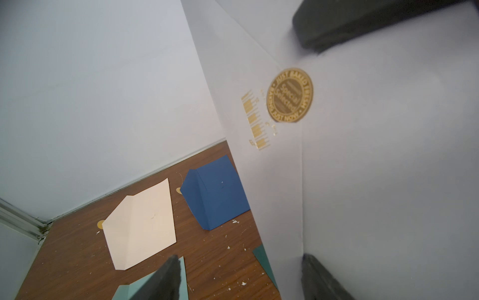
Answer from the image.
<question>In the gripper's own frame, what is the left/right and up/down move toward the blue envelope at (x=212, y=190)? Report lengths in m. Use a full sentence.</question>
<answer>To line the gripper up with the blue envelope at (x=212, y=190) in its own frame, it should move 0.072 meters left and 0.169 meters down.</answer>
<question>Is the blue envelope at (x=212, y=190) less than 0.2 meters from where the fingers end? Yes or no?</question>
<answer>No.</answer>
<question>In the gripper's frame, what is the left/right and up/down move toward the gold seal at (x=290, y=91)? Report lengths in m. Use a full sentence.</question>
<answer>In the wrist camera view, aligning the jaws with the gold seal at (x=290, y=91) takes a move of 0.025 meters right and 0.080 meters up.</answer>
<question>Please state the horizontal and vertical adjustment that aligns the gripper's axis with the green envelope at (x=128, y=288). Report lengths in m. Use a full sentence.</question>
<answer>The end effector points straight at the green envelope at (x=128, y=288) after shifting 0.210 meters left and 0.251 meters down.</answer>
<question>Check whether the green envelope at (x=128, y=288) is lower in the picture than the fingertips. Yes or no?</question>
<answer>Yes.</answer>
